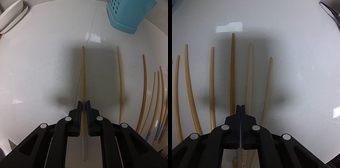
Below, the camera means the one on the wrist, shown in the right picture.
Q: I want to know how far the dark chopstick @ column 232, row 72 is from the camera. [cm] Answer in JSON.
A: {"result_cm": 14.1}
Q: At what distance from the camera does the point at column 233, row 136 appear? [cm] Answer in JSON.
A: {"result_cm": 6.6}
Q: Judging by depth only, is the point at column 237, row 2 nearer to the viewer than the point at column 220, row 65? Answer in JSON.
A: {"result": false}
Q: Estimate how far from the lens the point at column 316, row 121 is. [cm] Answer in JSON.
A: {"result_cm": 15.3}
